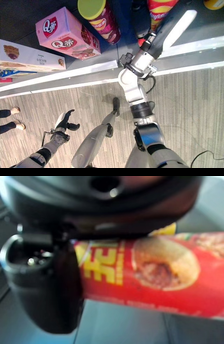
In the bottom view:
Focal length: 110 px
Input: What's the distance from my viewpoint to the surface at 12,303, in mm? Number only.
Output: 293
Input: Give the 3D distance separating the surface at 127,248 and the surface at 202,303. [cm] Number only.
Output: 6.0
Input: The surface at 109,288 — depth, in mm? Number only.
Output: 73
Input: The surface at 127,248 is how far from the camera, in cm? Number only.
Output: 7.4
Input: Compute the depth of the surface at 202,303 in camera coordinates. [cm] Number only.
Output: 6.8
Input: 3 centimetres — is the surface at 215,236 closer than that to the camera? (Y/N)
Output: N
